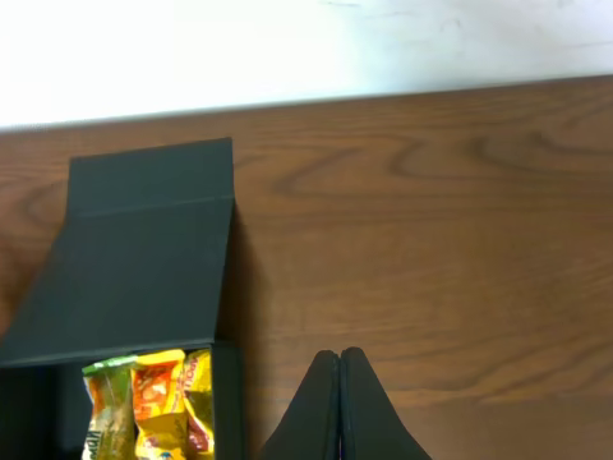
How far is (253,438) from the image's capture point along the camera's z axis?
1.349 ft

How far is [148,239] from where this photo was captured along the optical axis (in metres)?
0.454

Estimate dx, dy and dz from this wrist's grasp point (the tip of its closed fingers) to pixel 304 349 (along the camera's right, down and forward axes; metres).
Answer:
(-0.007, 0.089, 0.334)

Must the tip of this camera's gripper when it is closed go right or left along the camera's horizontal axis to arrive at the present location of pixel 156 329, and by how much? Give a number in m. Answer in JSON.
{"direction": "left", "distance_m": 0.138}

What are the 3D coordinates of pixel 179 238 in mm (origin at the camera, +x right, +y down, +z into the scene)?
(-134, 9, 448)

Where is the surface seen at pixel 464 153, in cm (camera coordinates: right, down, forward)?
(18.2, -8.8, 46.6)

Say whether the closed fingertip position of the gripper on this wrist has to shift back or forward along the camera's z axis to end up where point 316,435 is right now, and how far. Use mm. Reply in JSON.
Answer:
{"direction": "back", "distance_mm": 36}

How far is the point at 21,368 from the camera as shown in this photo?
401 millimetres

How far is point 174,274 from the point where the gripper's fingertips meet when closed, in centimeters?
34.8

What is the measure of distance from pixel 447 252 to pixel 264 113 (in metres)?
0.273

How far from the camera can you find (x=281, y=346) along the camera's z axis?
43.2cm

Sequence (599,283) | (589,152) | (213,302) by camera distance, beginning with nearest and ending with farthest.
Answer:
(213,302), (599,283), (589,152)

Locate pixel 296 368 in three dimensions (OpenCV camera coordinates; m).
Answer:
(-0.009, 0.141, 0.424)

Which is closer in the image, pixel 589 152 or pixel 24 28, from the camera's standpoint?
pixel 24 28

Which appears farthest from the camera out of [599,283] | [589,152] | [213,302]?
[589,152]

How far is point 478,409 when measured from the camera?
0.392 metres

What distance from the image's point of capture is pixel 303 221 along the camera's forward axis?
0.466m

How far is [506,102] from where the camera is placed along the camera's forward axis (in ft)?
1.567

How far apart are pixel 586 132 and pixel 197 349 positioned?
1.600 ft

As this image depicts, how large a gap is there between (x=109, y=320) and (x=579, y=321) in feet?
1.500

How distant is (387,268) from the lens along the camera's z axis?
0.441 meters

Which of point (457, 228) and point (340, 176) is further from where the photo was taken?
point (340, 176)

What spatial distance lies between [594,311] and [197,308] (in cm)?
39.4

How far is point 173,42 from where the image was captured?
0.431m

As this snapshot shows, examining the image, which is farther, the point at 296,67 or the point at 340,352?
the point at 296,67

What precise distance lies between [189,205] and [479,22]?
367mm

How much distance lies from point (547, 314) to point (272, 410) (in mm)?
295
